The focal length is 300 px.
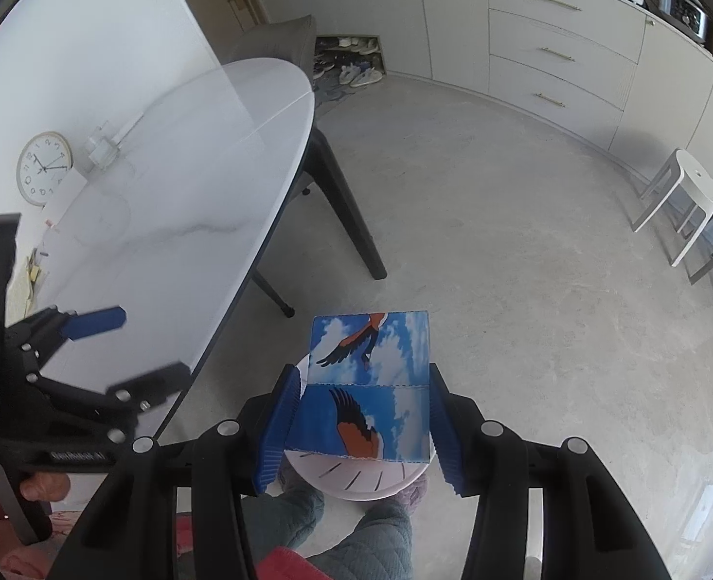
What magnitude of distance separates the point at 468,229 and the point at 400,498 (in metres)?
0.969

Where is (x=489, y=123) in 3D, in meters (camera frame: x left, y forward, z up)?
(-0.724, 1.345, 0.915)

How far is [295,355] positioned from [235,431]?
986 mm

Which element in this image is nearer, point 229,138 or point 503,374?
point 229,138

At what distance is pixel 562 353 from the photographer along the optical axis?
814 millimetres

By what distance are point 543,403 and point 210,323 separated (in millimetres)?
946

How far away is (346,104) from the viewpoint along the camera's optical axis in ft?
5.505

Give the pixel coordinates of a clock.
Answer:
(44, 169)

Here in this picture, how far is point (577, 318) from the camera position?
2.775 feet

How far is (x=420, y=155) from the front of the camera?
4.324ft

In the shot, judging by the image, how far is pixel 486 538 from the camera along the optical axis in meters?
0.037

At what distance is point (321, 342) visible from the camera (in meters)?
0.115

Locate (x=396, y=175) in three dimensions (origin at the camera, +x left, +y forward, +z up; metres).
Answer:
(-0.181, 1.288, 0.521)

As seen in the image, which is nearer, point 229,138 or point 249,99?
point 229,138

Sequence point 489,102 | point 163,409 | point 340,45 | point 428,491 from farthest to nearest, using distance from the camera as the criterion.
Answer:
point 340,45, point 489,102, point 428,491, point 163,409

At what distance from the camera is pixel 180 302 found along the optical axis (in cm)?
28.4

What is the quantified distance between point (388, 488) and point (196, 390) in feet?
3.167

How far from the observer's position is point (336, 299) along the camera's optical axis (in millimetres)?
1082

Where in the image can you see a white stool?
(360, 478)
